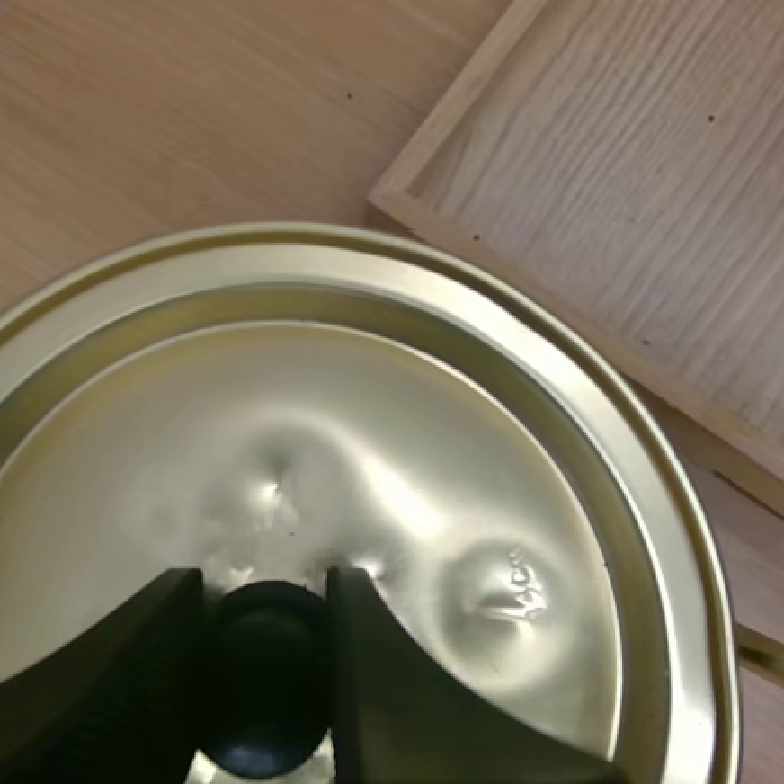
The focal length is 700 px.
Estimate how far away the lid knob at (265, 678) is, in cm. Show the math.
True size ≈ 3.2 cm
Edge pixels: (265, 581), (265, 779)
Size in the image = 779 − 581 = 198 px
Distance from the camera = focal length × true size / size in the image = 700 × 3.2 / 198 = 11.3 cm
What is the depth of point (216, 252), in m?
0.138
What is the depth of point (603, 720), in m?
0.136
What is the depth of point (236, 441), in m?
0.142
